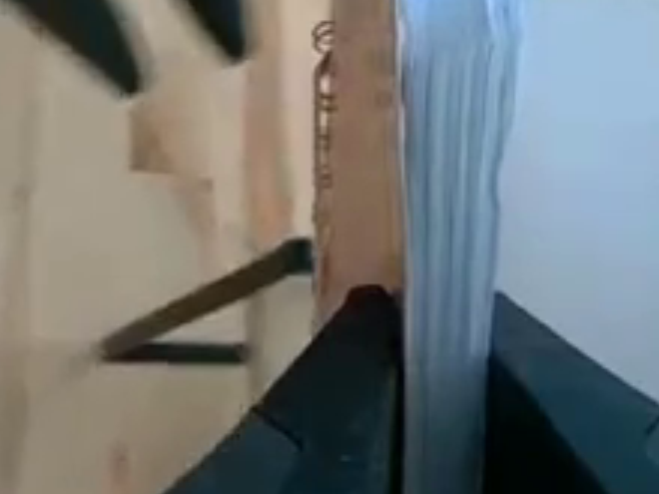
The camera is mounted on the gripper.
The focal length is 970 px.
Now find how far the point at (43,118) is from the point at (94,297). Report lengths in mm. Roughly is fine. Reply in plain English. The distance of the point at (94,297) from the point at (43,118) is about 89 millimeters.
Now find how far the point at (330,447) is from the point at (265,154). Report lengths in mm. Roughly is fine. Reply in plain English. The distance of the point at (265,154) from the point at (330,447) is about 457 millimeters.
Now find how far the point at (7,249) is from the point at (121,474). Report lengths in mm. Roughly is fine. Reply in plain English. The distance of the point at (121,474) from the point at (7,249) is about 111 millimeters.
For this image, determine the depth of the point at (330,447). Report lengths in mm. Roughly is fine. Reply in plain English. In this image, the depth of the point at (330,447) is roughly 70 millimeters.
Tell me the distance from the viewpoint to the point at (253,202). Report lengths in mm. Roughly is fine. Reply in plain English. The camera sees the point at (253,202) at a depth of 510 millimeters.
Estimate the distance between the camera and the point at (265,154). Report lengths in mm. Roughly is fine. Reply in plain English. The point at (265,154) is at a depth of 522 millimeters.
